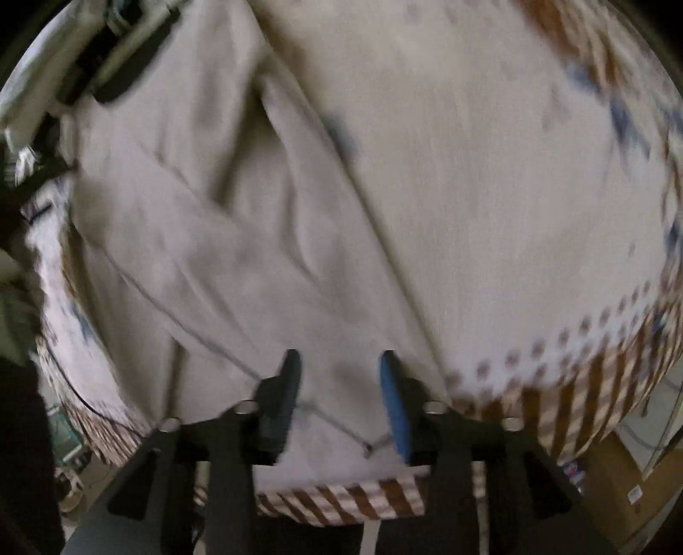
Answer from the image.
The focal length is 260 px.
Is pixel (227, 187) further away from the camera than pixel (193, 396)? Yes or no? no
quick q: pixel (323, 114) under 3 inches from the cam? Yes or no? no
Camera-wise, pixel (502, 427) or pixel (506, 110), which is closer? pixel (502, 427)
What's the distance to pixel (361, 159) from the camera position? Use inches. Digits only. 5.1
